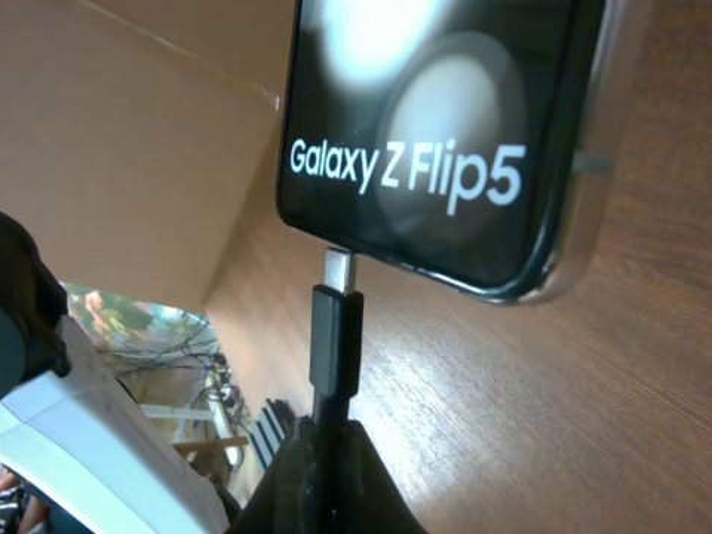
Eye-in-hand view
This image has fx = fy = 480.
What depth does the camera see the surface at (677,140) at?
303 mm
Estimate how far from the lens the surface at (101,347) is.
2337 mm
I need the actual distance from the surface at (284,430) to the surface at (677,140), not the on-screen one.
448 mm
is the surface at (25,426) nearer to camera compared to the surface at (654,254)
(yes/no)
yes
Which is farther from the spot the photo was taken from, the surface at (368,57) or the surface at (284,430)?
the surface at (284,430)
